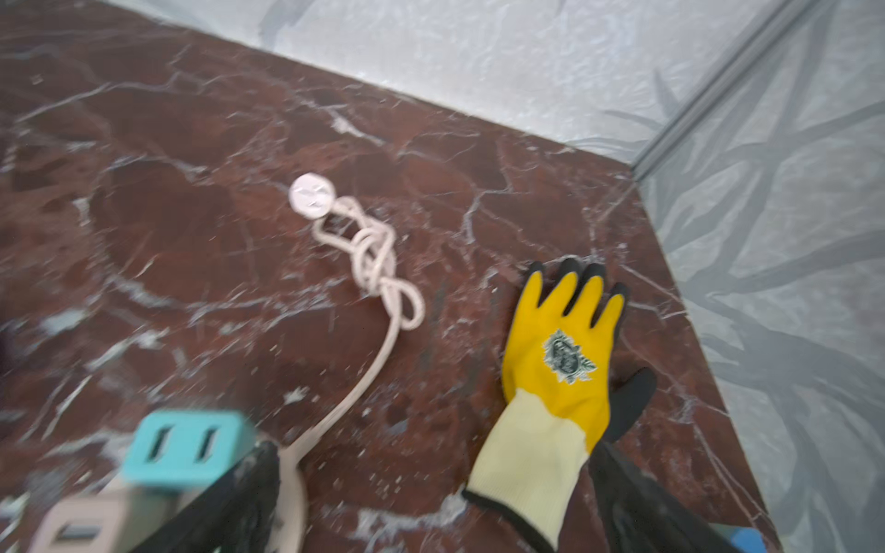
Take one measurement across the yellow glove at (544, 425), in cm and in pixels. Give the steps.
Real size ≈ 23.2 cm
Edge pixels: (516, 528), (590, 265)
Size in pixels = √((590 − 516)² + (528 − 265)²) = 273 px
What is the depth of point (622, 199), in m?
0.453
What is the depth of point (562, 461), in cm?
20.6
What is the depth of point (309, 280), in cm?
26.8
